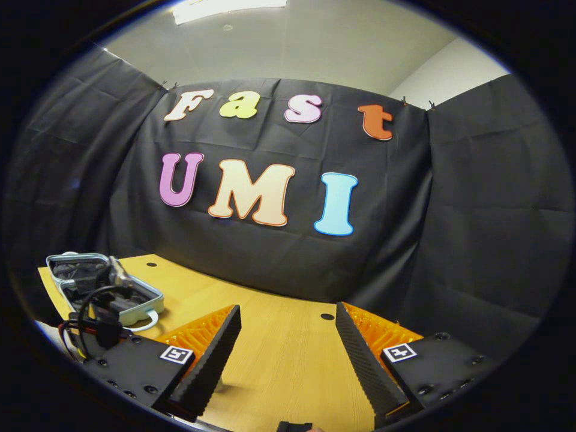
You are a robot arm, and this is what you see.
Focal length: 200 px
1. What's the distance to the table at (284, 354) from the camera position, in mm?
about 386 mm
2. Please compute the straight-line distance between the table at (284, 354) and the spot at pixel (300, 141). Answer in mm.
about 929 mm
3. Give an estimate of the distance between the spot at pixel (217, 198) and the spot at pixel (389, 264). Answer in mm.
about 877 mm
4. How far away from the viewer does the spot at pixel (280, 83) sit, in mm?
about 870 mm
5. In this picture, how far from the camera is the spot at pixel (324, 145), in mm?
about 824 mm
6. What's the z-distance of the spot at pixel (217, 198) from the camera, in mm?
about 830 mm
